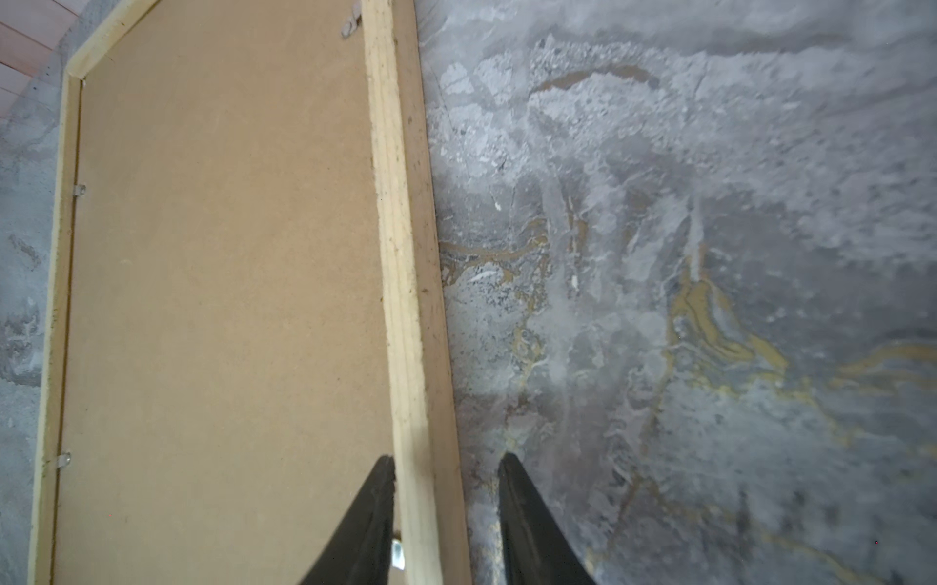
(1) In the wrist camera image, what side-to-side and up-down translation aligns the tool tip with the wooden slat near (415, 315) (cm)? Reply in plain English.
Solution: The move is 0.9 cm left and 3.0 cm up.
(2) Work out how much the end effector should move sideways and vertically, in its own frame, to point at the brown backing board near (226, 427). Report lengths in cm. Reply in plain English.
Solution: The in-plane displacement from the gripper axis to the brown backing board near (226, 427) amounts to 10.7 cm left and 4.4 cm down.
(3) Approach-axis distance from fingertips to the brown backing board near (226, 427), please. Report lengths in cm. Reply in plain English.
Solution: 5.5 cm or so.
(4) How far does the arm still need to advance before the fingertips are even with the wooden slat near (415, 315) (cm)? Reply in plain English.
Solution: It's 3.4 cm.
